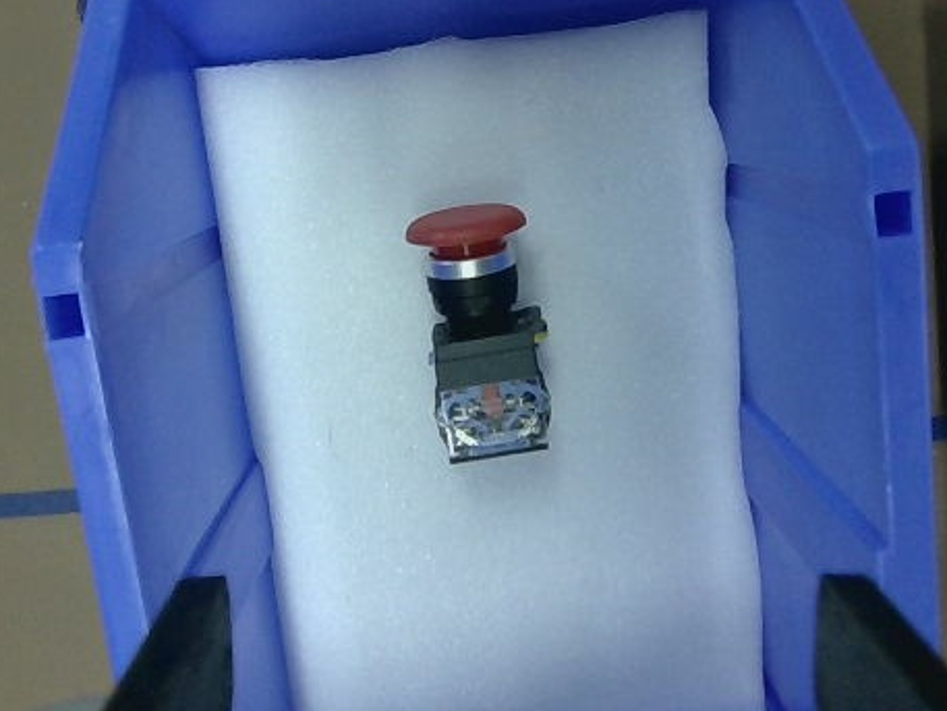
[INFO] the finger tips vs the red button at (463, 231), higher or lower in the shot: Lower.
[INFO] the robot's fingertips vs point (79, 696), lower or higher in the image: Higher.
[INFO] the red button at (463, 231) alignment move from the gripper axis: Left by 1 cm / up by 5 cm.
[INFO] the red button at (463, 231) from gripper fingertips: 15 cm.
